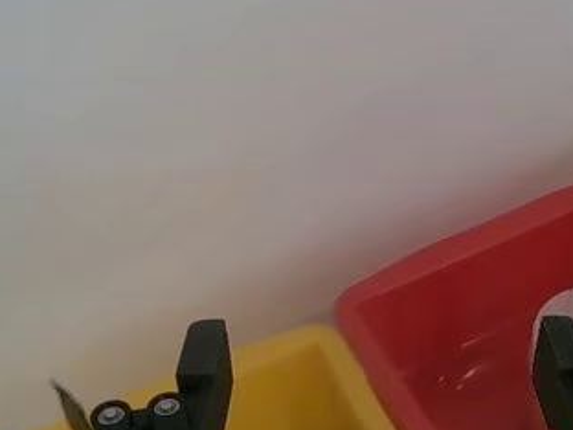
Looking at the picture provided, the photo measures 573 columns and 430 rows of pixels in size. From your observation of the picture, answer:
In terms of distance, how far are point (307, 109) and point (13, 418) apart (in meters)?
0.186

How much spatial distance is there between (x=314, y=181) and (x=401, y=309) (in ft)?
0.239

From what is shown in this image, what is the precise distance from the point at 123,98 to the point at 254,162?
61mm

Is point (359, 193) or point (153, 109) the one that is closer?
point (153, 109)

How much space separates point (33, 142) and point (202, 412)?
0.456 ft

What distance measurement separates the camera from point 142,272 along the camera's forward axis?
0.303 meters

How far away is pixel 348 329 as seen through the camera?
0.323 m

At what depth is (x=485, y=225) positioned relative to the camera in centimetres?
35.1

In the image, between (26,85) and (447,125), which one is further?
(447,125)

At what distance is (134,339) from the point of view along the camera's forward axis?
32.3 centimetres

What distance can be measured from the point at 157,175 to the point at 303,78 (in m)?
0.069

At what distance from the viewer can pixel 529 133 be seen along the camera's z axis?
375mm

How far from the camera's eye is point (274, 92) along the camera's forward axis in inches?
11.41

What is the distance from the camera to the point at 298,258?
0.340 m

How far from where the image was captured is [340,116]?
1.020 ft

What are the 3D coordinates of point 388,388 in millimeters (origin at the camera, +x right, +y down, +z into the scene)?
(43, 74, 300)

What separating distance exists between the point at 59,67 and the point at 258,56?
0.232 ft

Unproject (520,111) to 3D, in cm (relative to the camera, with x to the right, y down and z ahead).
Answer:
(11.9, -5.3, 36.2)

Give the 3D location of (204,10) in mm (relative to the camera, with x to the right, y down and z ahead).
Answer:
(-27, -70, 259)

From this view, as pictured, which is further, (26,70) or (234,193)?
(234,193)

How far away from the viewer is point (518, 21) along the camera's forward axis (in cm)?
33.1
